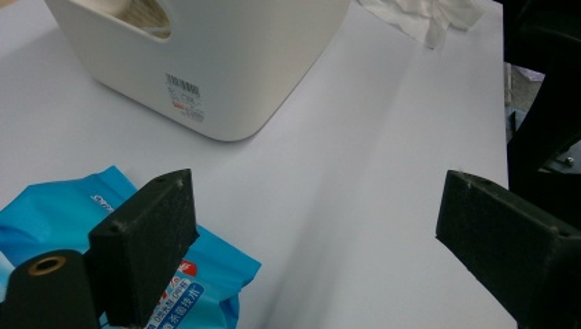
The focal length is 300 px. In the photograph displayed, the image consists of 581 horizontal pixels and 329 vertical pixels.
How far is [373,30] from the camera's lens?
36.5 centimetres

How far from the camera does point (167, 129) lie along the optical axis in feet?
0.790

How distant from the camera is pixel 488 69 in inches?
13.97

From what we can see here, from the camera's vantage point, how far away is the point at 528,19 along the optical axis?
396mm

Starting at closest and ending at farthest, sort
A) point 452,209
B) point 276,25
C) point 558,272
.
point 558,272 → point 452,209 → point 276,25

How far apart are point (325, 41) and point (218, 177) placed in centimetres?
18.4

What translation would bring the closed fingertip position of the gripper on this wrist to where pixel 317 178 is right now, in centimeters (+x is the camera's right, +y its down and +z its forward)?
(1.1, 0.4, 12.2)

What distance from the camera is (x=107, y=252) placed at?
0.198ft

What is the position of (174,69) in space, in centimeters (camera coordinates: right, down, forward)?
(-7.1, -5.8, 18.1)

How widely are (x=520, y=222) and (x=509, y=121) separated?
1.628 metres

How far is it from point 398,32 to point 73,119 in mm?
361

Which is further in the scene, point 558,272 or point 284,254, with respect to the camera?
point 284,254

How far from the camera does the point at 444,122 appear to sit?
29.2 cm

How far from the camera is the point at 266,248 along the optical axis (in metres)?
0.199

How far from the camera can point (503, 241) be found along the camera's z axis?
73 millimetres

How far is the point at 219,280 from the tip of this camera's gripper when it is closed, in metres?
0.074

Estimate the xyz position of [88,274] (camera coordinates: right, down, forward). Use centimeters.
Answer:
(-4.2, 2.3, 6.1)

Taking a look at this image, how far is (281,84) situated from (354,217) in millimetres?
117

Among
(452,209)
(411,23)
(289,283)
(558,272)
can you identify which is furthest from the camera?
(411,23)

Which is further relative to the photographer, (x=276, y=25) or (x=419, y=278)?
(x=419, y=278)

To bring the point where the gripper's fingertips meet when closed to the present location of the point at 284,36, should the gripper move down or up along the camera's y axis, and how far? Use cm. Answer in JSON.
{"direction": "up", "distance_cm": 8.7}

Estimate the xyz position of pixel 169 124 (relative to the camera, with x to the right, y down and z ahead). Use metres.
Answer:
(-0.100, -0.033, 0.244)

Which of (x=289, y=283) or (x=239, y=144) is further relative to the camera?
(x=239, y=144)

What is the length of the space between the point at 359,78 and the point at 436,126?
0.090m

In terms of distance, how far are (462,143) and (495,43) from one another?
20.8 centimetres

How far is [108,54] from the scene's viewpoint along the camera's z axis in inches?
8.04

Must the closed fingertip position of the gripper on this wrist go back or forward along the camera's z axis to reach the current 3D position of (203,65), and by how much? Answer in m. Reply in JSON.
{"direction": "forward", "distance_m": 0.054}
